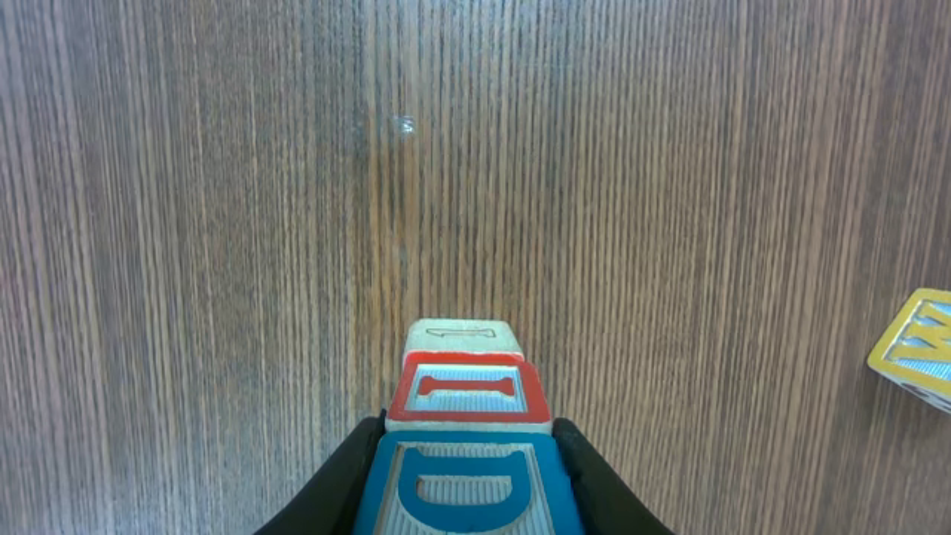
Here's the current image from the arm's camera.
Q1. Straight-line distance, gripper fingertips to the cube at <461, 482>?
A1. 2.3 centimetres.

